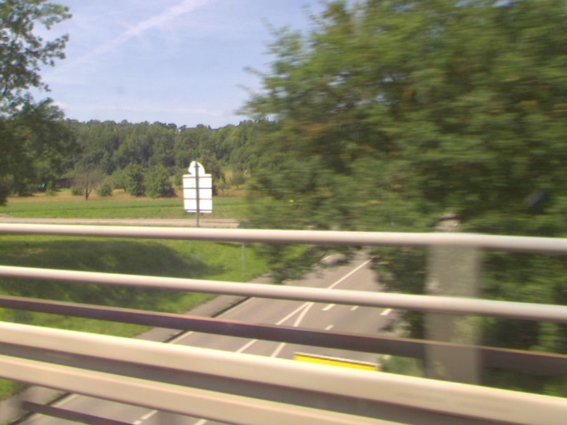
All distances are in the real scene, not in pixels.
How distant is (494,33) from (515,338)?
945cm

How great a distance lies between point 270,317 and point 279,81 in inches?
763

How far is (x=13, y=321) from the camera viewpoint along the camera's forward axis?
81.3ft

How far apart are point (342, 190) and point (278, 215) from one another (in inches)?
85.2

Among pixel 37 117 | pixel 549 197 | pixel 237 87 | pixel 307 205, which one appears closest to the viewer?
pixel 549 197

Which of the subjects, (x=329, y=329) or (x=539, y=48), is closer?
(x=539, y=48)

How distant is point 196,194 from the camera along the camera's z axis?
48867mm

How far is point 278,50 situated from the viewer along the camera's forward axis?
1297cm

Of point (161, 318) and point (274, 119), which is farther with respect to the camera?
point (161, 318)

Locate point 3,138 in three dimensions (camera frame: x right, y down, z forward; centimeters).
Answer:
(-1520, -383, 3366)

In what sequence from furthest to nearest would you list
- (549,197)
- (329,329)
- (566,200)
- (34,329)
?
1. (329,329)
2. (34,329)
3. (549,197)
4. (566,200)

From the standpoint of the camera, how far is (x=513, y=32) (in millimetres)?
11232

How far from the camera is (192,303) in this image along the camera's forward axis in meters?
32.3

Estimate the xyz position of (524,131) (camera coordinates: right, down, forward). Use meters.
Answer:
(3.64, -1.21, 10.84)

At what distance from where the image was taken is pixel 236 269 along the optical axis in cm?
4120

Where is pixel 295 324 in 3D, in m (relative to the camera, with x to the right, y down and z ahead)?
(0.42, 4.72, 29.41)

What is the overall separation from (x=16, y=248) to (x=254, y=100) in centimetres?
2503

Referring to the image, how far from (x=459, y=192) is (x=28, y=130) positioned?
27248 mm

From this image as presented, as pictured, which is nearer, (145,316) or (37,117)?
(145,316)

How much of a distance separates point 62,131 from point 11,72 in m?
7.63

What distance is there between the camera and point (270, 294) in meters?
35.9

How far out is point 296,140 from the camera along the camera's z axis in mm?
12253

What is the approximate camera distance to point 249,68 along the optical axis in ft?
44.0
